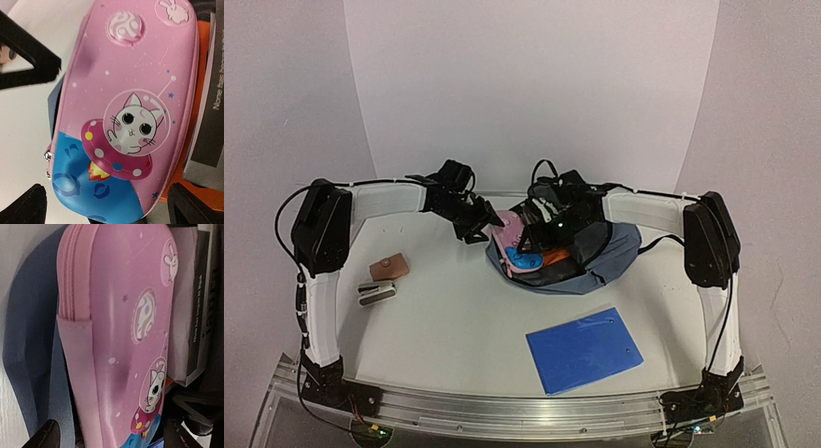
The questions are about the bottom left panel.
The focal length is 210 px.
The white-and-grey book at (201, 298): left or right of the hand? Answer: Right.
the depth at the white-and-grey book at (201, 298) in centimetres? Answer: Estimated at 16.4 centimetres.
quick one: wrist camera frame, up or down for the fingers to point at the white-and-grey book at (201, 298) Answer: Up, in the image.
